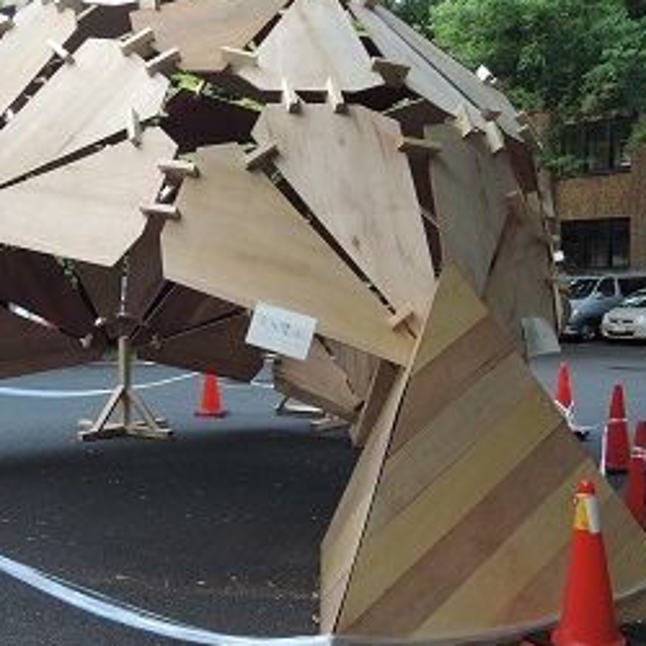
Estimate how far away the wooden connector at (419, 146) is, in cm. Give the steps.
Edges: (398, 143), (441, 150)
True size ≈ 23.5 cm
Size in the image = √((441 - 398)² + (150 - 143)²) = 44 px
Focal length ≈ 1050 px
Depth = focal length · true size / size in the image = 1050 · 23.5 / 44 = 560.8 cm
